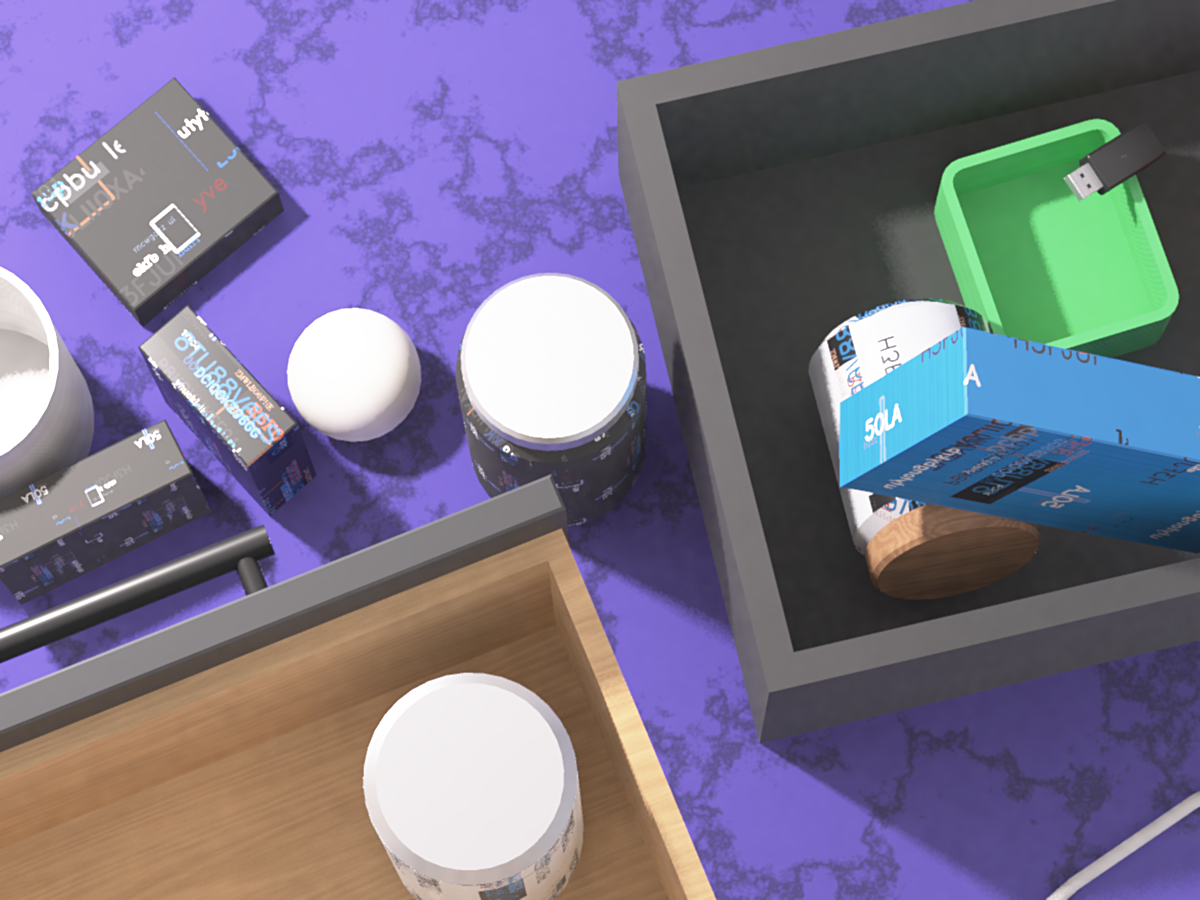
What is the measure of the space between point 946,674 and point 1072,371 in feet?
0.516

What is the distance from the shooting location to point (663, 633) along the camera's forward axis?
60.54 inches

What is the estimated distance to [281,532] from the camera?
155.1cm

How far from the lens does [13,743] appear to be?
1.126 m

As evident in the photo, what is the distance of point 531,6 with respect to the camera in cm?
160.8

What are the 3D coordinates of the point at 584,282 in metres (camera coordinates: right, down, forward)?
(-0.006, -0.066, 1.430)

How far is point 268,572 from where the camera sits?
1.546 metres

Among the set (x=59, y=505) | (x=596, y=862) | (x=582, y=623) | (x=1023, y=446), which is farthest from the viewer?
(x=59, y=505)

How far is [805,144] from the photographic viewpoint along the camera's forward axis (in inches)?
61.61

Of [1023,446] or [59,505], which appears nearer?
[1023,446]

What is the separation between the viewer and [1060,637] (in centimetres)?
144.4

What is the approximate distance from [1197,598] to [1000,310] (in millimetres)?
190

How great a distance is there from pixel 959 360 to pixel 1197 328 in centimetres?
24.4

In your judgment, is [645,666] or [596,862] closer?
[596,862]

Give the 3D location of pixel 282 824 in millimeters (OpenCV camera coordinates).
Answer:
(-108, 128, 1228)

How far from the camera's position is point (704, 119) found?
1502 mm

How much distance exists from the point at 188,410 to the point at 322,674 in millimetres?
351

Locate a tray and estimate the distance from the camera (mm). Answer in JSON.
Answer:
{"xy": [1055, 247], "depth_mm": 1572}

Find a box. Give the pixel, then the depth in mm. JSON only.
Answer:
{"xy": [228, 410], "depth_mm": 1471}
